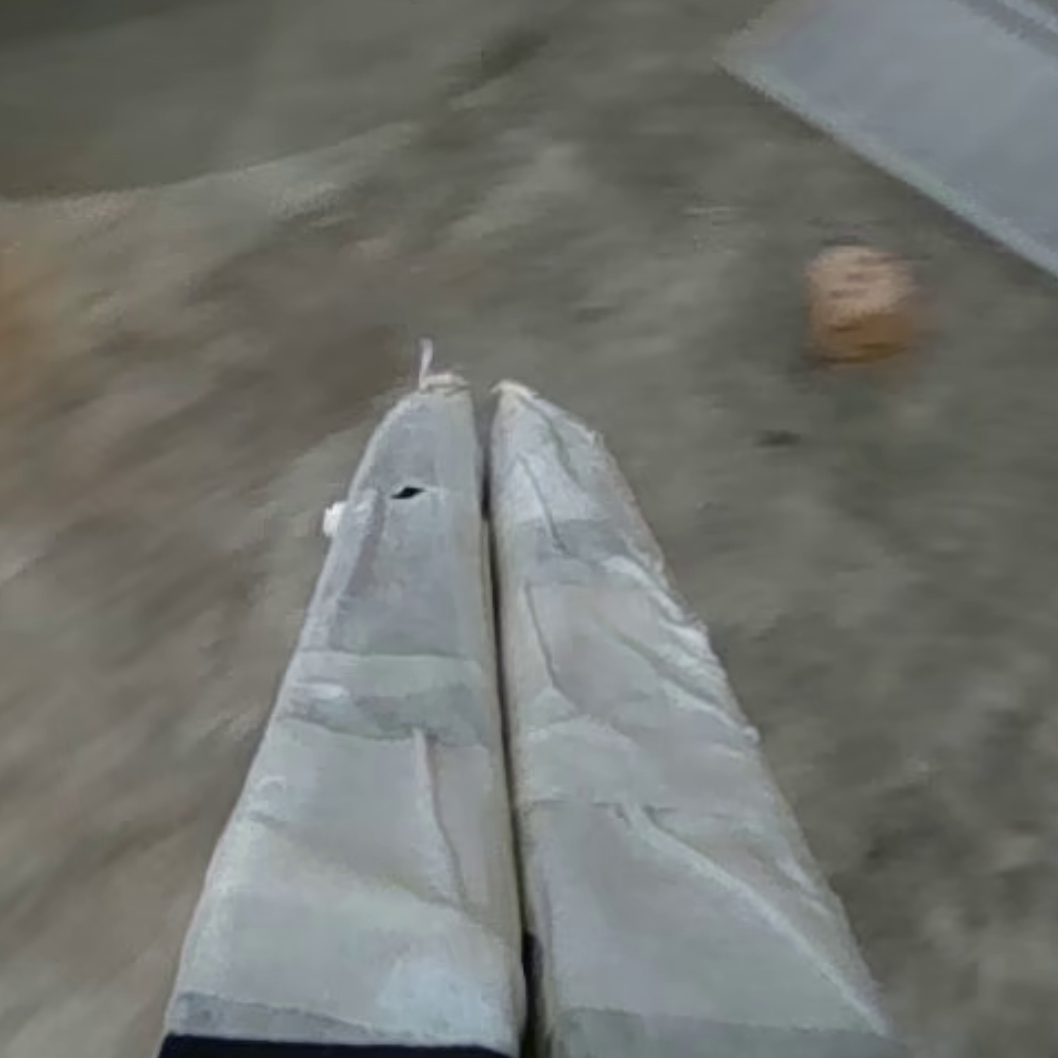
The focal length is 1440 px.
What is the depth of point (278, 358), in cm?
85.8
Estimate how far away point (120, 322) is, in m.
0.872
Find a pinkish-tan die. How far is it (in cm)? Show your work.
Position in the image: (857, 280)
Endpoints: (861, 247), (861, 360)
Apparent size = 360 - 247 = 113 px
Real size: about 6.5 cm
Depth = focal length * real size / apparent size = 1440 * 6.5 / 113 = 82.8 cm
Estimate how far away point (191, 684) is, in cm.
76.1
